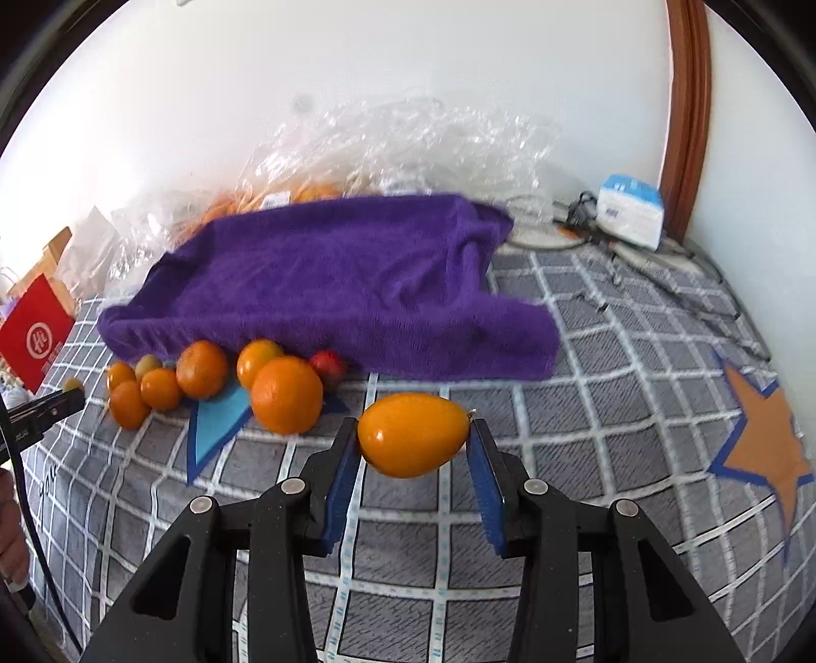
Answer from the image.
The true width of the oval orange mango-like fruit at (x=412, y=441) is 39 millimetres.
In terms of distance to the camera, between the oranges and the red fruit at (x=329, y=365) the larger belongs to the red fruit.
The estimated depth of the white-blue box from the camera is 285 millimetres.
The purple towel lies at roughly 253 millimetres from the camera.
